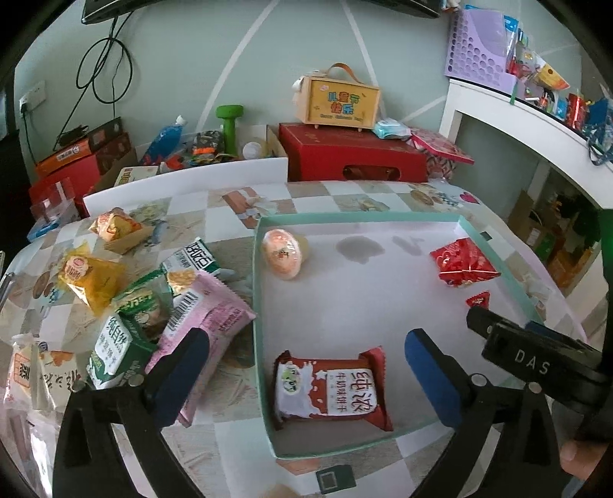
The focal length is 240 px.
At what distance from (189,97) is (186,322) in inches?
25.07

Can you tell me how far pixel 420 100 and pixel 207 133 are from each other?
70.3cm

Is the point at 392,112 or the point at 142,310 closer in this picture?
the point at 142,310

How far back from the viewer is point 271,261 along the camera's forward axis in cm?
23.2

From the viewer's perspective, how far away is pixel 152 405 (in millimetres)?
55

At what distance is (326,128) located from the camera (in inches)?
21.83

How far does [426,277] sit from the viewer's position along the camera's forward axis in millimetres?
244

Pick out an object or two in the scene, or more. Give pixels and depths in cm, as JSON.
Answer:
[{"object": "milk wafer pack", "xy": [329, 386], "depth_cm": 13.6}]

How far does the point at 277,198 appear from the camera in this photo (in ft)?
1.094

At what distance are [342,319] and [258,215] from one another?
179 mm

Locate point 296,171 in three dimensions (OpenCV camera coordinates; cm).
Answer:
(-1.9, -19.1, 46.3)

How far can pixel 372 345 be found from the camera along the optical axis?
185mm

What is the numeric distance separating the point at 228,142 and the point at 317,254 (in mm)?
483

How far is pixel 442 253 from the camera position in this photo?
0.241m

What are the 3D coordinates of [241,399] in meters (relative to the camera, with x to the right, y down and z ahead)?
(-0.047, 0.100, 0.149)

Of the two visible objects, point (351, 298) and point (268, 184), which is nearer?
point (351, 298)

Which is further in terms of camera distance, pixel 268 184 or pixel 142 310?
pixel 268 184

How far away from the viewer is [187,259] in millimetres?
212
